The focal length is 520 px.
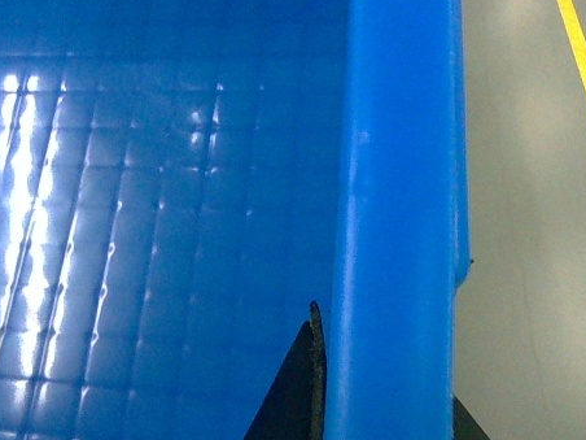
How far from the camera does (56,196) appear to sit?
23.9 cm

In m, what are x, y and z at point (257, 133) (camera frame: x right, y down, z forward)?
(-0.017, -0.042, 0.247)

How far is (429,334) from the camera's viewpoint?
0.07 m

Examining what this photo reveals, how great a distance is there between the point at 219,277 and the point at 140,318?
39mm

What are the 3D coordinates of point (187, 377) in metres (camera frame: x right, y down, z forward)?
(-0.045, 0.067, 0.223)

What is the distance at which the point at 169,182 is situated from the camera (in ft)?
0.80

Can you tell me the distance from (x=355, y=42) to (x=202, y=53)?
20.2 cm

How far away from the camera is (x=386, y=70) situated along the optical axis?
0.07 m

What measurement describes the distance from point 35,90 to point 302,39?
142 mm

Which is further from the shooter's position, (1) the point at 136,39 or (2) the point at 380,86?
(1) the point at 136,39

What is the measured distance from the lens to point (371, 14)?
0.08 metres

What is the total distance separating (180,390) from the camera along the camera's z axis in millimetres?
222

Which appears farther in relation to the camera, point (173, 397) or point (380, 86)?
point (173, 397)

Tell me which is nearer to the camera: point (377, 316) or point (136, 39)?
point (377, 316)

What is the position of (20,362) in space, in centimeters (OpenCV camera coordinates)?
(-11.8, 6.2, 22.3)

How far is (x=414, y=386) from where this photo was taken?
0.211 ft

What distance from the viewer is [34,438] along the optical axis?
0.23 meters

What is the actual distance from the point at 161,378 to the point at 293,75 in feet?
0.50

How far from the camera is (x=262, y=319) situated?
8.96 inches

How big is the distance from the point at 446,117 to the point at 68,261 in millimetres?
201

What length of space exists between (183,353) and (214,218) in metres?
0.06
